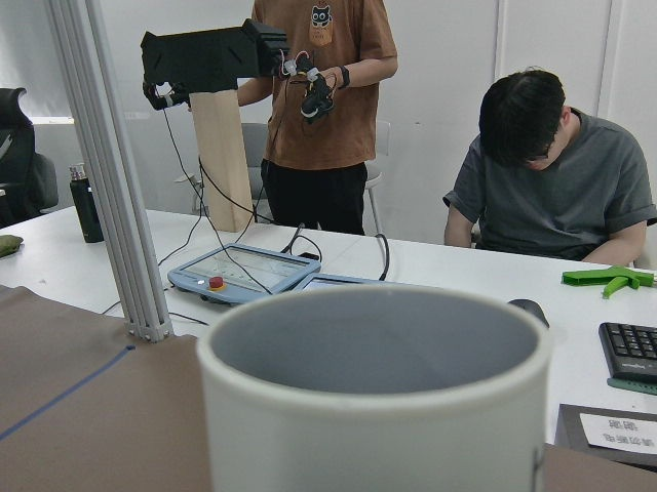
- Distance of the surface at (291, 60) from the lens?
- 118 cm
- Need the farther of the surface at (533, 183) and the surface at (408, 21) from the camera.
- The surface at (408, 21)
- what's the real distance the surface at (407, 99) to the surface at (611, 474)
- 212 cm
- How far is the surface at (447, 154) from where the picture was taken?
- 234 cm
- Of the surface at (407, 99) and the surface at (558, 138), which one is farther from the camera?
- The surface at (407, 99)
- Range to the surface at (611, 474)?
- 42 cm
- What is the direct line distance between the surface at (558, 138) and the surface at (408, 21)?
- 125 cm
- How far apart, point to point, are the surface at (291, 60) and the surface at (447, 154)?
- 133 cm
